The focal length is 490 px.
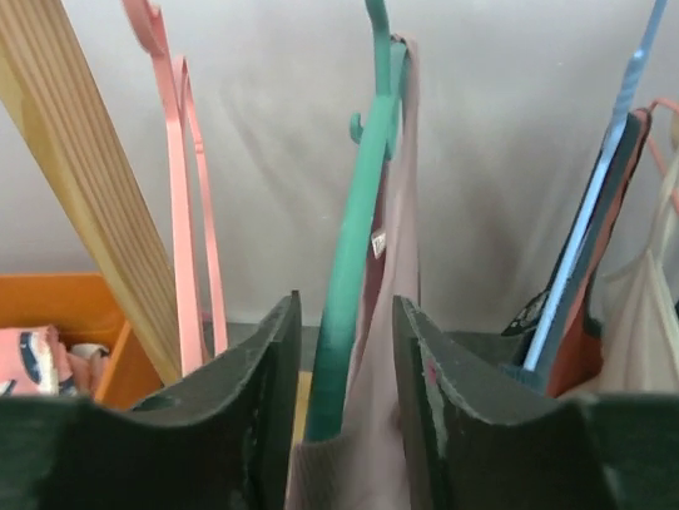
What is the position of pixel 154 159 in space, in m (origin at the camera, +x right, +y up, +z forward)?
(-0.215, 0.111, 0.572)

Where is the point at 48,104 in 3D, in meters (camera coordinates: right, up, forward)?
(-0.135, 0.070, 0.227)

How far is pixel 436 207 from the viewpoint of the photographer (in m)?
0.572

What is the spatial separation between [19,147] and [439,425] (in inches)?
25.65

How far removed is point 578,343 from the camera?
0.465 meters

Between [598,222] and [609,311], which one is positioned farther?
[609,311]

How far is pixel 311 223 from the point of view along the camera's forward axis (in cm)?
61.3

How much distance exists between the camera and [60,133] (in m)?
0.237

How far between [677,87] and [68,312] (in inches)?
28.89

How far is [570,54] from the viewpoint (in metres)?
0.430

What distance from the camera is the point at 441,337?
10.9 cm

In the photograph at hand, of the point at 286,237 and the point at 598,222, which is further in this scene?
the point at 286,237

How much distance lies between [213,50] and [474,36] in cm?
24.7

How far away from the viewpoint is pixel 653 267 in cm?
36.5

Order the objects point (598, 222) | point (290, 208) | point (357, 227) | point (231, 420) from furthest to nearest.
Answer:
point (290, 208) > point (598, 222) > point (357, 227) > point (231, 420)

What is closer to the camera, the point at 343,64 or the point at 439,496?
the point at 439,496

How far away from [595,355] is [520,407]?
47.6cm

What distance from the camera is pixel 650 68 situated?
429 mm

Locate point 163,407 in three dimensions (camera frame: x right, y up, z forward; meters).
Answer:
(-0.026, -0.022, 0.073)

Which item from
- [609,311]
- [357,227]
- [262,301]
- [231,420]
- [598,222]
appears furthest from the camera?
[262,301]

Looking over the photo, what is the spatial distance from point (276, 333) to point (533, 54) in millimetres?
426

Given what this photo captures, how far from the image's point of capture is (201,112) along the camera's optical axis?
52.0 centimetres

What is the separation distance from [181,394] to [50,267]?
76.5 cm
